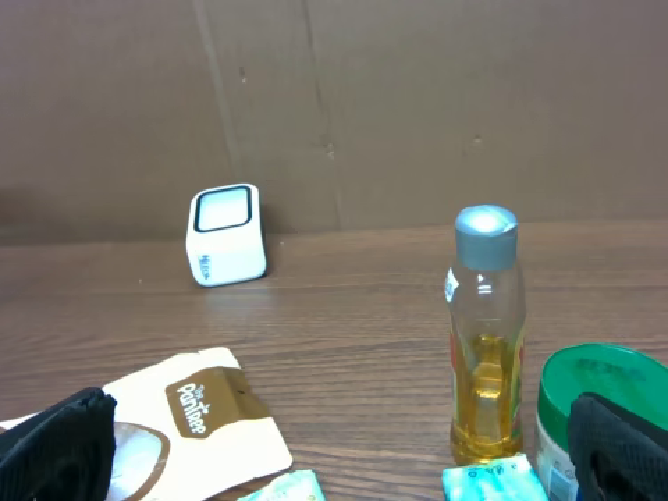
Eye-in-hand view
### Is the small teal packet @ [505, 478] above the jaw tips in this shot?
No.

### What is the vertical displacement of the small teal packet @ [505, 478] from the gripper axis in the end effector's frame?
That's 14.1 centimeters down, gripper frame.

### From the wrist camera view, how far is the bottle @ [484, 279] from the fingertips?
The gap is 15.3 centimeters.

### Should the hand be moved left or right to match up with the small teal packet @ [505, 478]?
Right, judging by the image.

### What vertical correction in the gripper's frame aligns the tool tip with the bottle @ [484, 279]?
You'd move 3.9 centimeters down.

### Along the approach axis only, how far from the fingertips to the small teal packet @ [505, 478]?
Estimated 9.7 centimeters.

